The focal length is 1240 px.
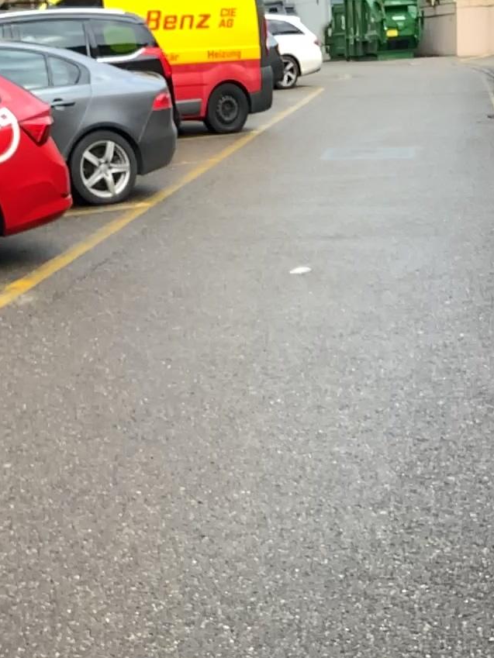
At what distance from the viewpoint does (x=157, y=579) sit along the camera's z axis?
3.50 meters

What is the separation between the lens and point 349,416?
4.76 metres

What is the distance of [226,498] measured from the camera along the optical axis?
4059 millimetres

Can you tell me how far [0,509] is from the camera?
13.3 ft

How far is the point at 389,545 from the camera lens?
145 inches
